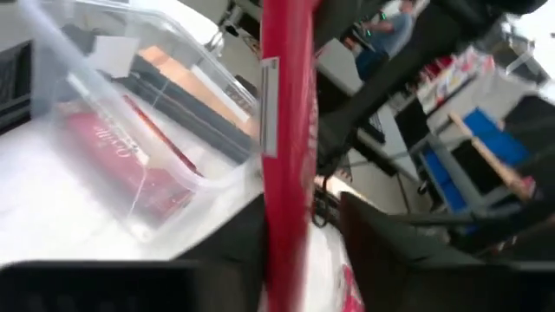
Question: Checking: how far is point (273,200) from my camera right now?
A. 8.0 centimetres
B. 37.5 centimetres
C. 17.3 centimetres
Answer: A

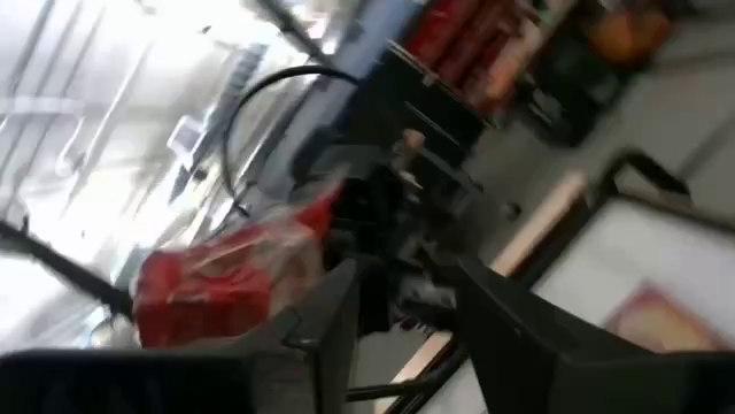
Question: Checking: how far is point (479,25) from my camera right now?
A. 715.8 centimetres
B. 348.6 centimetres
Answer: B

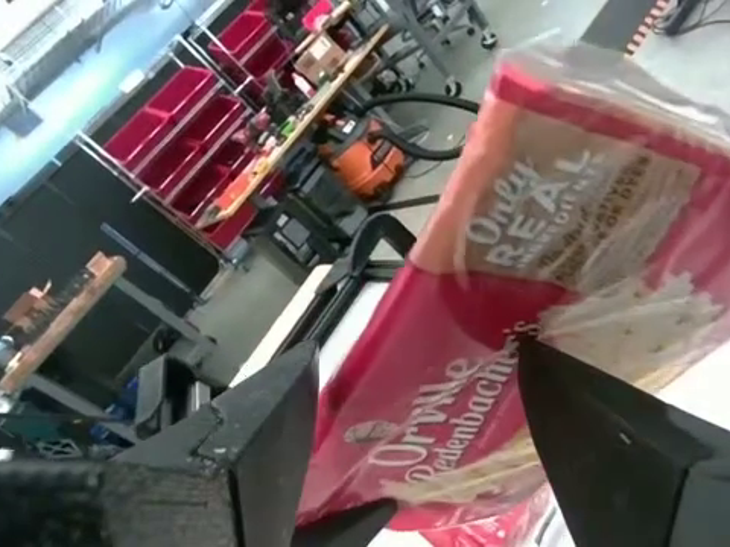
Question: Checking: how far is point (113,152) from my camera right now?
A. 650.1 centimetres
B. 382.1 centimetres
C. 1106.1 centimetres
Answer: B

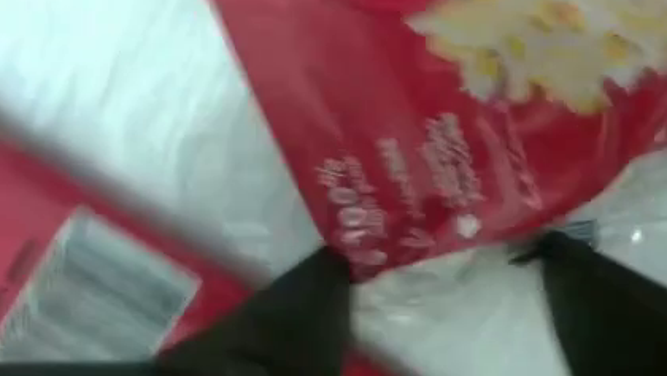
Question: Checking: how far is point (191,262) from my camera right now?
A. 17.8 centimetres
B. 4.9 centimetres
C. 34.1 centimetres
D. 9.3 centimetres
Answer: D

